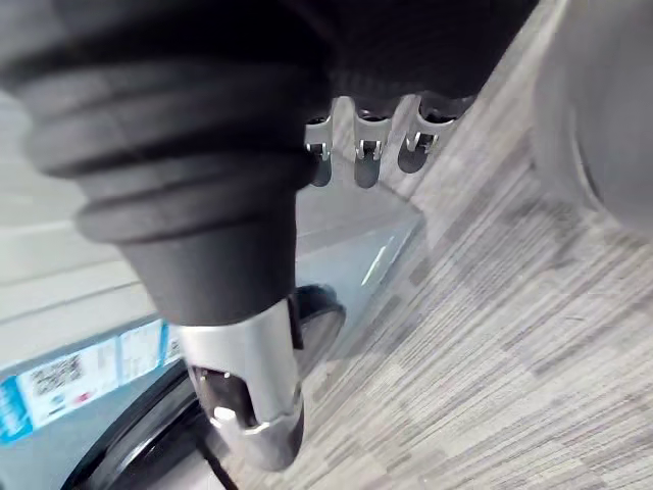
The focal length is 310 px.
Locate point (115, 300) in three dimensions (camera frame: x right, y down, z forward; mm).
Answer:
(-146, 34, 217)

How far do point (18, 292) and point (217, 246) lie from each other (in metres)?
0.23

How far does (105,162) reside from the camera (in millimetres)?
42

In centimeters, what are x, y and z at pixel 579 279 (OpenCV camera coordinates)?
(42.3, 4.3, 50.2)

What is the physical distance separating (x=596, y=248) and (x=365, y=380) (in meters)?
0.59

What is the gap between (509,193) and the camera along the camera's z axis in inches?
20.74

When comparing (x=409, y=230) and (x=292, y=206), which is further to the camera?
(x=409, y=230)

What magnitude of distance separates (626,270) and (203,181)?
64.2cm

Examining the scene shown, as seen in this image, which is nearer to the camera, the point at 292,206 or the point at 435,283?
the point at 292,206

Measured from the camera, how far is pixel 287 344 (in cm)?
6.5

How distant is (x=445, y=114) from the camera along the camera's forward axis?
11.9 centimetres

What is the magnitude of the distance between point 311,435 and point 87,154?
1173mm

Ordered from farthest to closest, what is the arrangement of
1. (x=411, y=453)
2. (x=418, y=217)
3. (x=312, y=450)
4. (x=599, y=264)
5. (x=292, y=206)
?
(x=312, y=450) > (x=411, y=453) > (x=418, y=217) > (x=599, y=264) > (x=292, y=206)

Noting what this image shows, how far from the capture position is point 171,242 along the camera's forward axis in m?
0.05

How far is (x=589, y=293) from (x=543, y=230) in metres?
0.12

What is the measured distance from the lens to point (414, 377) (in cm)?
74.1

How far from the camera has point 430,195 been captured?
1.983 ft

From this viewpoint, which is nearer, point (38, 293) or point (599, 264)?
point (38, 293)

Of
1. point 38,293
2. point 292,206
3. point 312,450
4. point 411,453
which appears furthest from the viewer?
point 312,450

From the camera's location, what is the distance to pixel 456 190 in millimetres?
574

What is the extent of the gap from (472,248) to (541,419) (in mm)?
362

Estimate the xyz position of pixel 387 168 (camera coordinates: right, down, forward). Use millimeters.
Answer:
(138, -176, 640)

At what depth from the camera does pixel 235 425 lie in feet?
0.21
